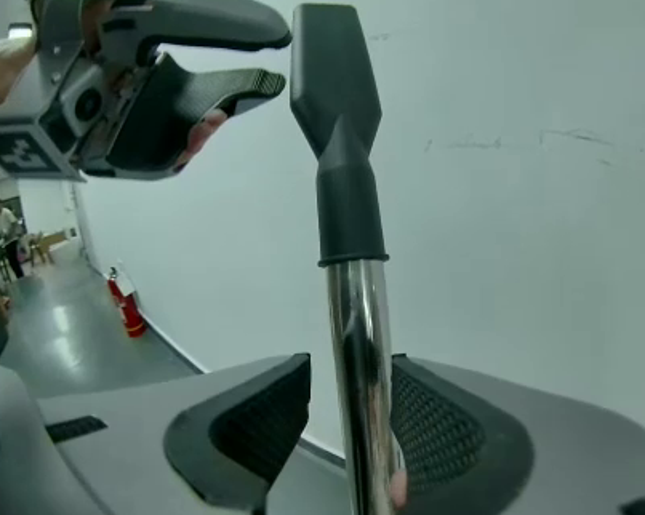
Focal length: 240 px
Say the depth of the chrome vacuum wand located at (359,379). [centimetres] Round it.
10 cm
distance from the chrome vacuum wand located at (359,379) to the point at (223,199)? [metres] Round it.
0.50 m
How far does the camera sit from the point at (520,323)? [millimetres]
275 mm
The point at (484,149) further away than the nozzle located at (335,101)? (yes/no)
Yes
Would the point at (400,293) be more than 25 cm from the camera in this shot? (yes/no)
Yes
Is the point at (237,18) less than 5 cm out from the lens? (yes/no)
No
